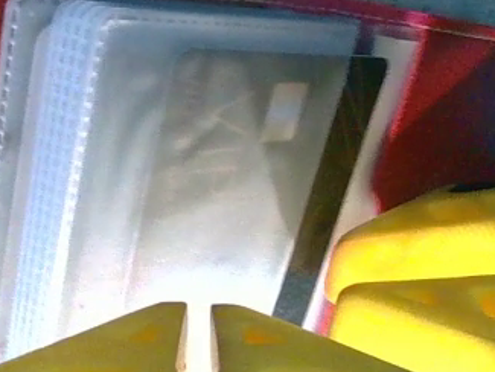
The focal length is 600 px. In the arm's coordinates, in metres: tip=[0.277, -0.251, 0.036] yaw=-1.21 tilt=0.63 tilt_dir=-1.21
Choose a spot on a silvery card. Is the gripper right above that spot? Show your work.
Silvery card: at (229, 171)
Going straight down, the gripper lands at: (157, 290)
Offset right in the picture ~ 0.015 m
Offset up in the picture ~ 0.019 m
Picture right, in the arm's axes = (cos(yaw), sin(yaw)) = (cos(-1.21), sin(-1.21)) = (0.353, -0.936)
Picture up, in the arm's axes = (-sin(yaw), cos(yaw)) = (0.936, 0.353)
Move = offset right * picture right + offset up * picture up = 0.015 * (0.353, -0.936) + 0.019 * (0.936, 0.353) = (0.023, -0.007) m
Target = tip + move = (0.277, -0.251) + (0.023, -0.007) = (0.300, -0.258) m
Length of the move = sqrt(0.023**2 + (-0.007)**2) = 0.024 m
Lined up (within 0.02 m)? 0.024 >= 0.02, so no
